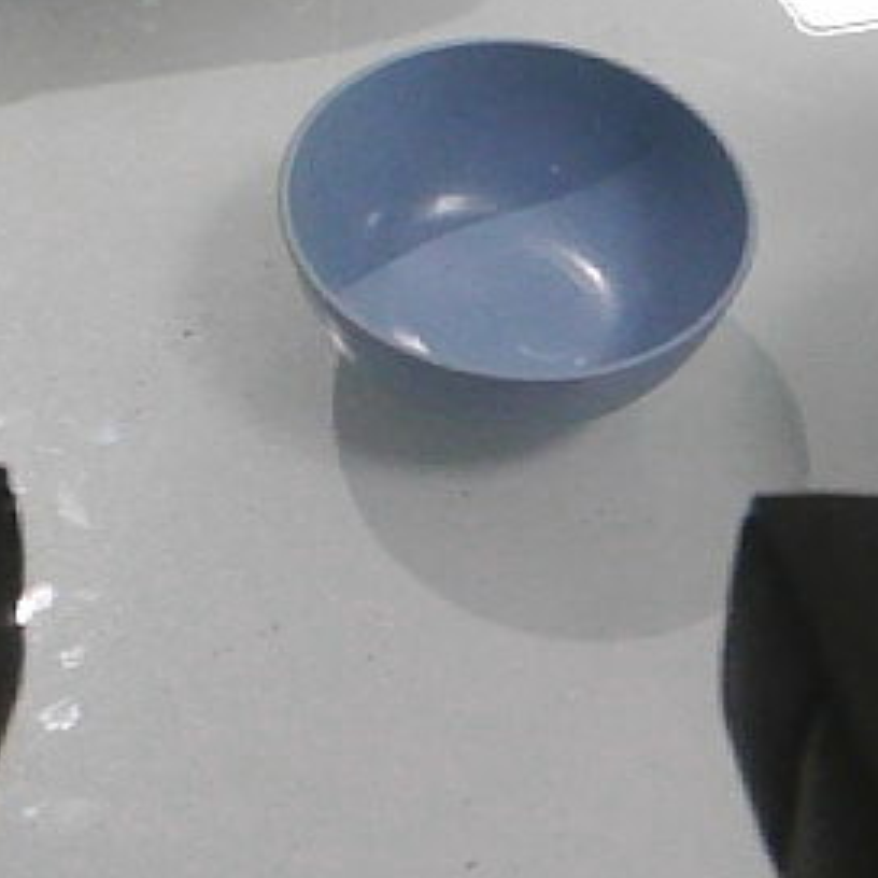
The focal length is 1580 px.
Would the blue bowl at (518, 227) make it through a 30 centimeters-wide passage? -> Yes
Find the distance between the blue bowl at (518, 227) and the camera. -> It's 20.0 inches away.
